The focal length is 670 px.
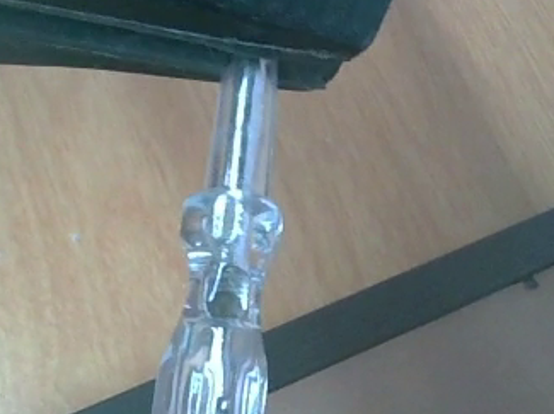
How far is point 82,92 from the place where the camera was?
28.1 cm

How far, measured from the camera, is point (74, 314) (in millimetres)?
244

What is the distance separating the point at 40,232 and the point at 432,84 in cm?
17.7

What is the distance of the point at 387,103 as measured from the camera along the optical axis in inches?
11.60

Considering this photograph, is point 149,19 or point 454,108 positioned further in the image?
point 454,108

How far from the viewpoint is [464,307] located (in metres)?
0.24

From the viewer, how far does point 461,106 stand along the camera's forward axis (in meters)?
0.30

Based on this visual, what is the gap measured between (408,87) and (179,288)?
0.13 meters

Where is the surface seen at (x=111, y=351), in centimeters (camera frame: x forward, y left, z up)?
(24.1, 6.1, -5.3)

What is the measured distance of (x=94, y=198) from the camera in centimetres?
26.3

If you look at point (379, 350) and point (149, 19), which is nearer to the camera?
point (149, 19)

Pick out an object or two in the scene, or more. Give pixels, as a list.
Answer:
- clear-handled screwdriver (217, 362)

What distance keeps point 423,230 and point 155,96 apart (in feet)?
0.41

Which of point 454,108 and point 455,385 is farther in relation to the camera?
point 454,108

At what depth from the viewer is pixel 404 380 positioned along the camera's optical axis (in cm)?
23.3

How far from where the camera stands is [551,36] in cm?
31.7

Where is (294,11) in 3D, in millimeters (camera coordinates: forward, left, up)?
(80, -2, 23)

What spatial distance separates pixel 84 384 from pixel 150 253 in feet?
0.18
